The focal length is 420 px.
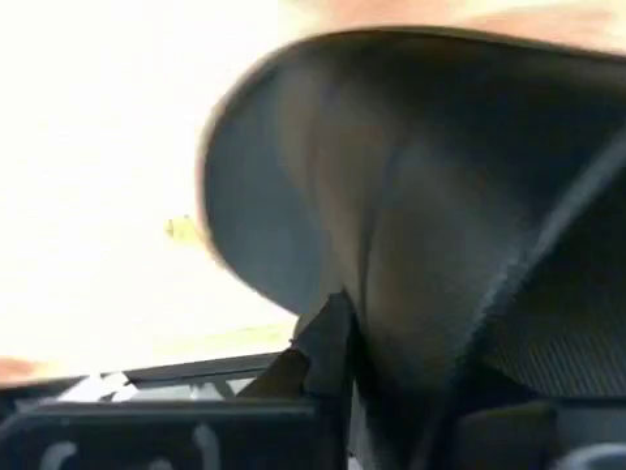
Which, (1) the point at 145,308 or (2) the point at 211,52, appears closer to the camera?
(2) the point at 211,52

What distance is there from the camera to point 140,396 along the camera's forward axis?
0.978ft

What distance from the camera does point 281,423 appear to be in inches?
1.35

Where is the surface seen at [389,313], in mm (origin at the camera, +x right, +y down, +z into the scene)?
(15, 15, 82)

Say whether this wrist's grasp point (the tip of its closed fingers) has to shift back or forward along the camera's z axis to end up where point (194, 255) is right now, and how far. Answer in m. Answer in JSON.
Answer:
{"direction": "forward", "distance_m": 0.106}

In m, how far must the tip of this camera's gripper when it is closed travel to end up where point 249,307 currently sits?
0.136

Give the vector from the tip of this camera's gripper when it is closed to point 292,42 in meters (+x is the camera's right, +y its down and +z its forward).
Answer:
(-0.020, -0.087, 0.039)

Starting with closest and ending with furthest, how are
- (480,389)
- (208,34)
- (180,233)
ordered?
1. (480,389)
2. (208,34)
3. (180,233)

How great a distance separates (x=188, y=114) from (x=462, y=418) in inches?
6.01

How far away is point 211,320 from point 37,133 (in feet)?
0.416

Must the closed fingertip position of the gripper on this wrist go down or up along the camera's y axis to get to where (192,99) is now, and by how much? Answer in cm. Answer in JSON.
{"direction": "up", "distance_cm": 7.2}

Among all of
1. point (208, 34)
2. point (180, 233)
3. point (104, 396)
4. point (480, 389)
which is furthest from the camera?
point (104, 396)

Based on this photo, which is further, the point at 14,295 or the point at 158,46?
the point at 14,295

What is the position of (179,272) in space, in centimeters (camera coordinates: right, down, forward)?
(-7.0, 2.0, 22.4)

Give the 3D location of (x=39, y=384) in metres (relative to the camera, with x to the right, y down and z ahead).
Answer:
(-0.200, 0.110, 0.311)

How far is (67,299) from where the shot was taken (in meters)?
0.247

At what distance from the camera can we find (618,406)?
0.112 feet

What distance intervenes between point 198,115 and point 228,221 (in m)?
0.048

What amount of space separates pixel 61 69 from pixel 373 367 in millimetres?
160

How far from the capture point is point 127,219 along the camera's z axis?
8.08 inches

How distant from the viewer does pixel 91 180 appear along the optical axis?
0.193 m

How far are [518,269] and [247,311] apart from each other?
192mm

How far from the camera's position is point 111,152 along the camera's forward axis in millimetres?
183

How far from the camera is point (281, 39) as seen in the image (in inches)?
5.83

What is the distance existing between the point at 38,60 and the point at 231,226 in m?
0.097

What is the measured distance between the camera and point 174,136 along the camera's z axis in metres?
0.175
